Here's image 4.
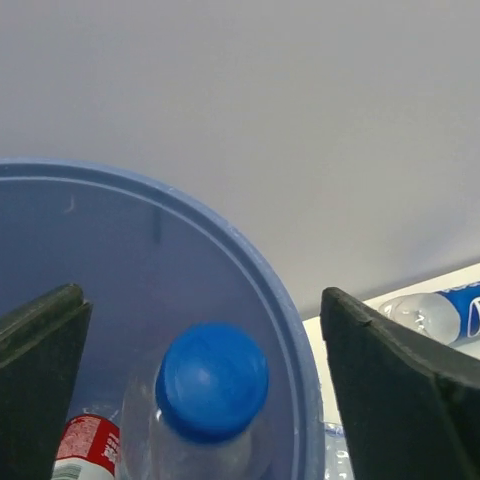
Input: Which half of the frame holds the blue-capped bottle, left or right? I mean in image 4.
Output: right
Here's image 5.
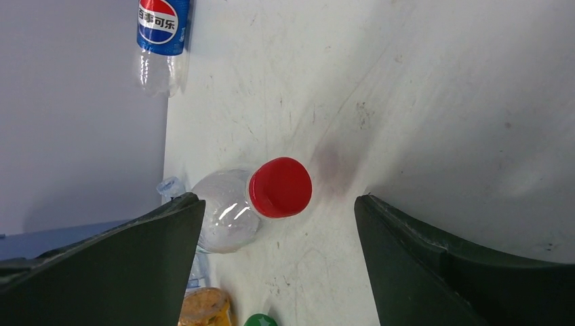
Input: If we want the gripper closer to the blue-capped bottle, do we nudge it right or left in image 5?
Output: left
